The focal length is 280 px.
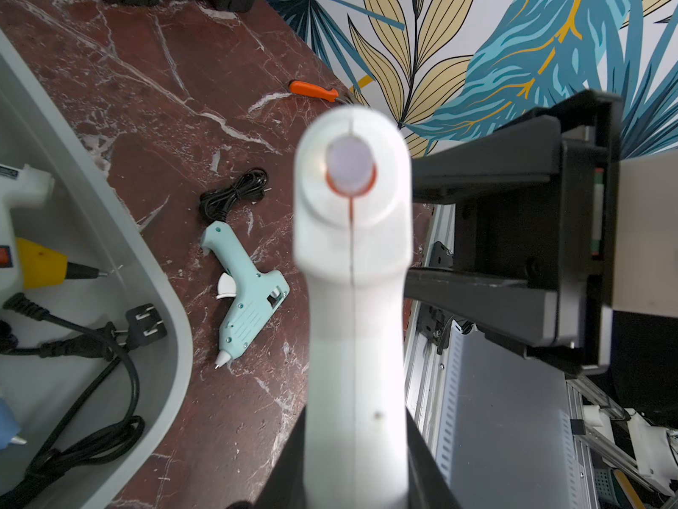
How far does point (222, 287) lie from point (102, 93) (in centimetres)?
24.3

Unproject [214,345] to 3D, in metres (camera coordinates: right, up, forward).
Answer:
(-0.129, -0.089, 0.305)

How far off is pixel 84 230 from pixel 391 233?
292 millimetres

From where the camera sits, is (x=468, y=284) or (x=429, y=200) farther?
(x=429, y=200)

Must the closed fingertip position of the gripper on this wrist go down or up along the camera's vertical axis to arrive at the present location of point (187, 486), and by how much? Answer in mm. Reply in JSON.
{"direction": "down", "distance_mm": 138}

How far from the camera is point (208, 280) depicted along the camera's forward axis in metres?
0.324

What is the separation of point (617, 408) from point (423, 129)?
0.894 m

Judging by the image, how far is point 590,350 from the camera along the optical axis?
10.6cm

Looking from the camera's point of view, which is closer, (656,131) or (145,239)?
(145,239)

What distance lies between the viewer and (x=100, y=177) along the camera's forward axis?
0.214 metres

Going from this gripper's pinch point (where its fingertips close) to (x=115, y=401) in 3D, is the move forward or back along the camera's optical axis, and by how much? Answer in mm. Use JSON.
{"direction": "forward", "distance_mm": 145}

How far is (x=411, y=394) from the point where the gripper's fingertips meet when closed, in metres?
0.370

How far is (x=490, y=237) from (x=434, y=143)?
60.9 centimetres

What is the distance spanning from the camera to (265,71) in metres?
0.486

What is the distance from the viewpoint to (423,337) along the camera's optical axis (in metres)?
0.471

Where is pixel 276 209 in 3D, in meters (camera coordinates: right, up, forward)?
(-0.086, 0.059, 0.405)

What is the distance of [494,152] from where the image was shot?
9.9 centimetres

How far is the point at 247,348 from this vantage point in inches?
11.94

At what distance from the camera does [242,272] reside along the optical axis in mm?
322

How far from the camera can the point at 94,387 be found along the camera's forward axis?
0.238 metres

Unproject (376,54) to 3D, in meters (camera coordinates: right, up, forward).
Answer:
(0.081, 0.392, 0.591)

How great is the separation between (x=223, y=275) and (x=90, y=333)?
0.380ft

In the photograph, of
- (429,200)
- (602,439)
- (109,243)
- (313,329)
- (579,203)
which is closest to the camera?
(313,329)

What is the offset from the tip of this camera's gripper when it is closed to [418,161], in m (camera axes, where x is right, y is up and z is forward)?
(0.024, 0.082, 0.007)

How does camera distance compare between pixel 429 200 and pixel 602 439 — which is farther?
pixel 602 439

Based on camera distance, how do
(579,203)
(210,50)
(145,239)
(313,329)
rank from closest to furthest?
1. (313,329)
2. (579,203)
3. (145,239)
4. (210,50)

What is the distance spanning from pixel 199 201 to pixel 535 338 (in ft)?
1.162
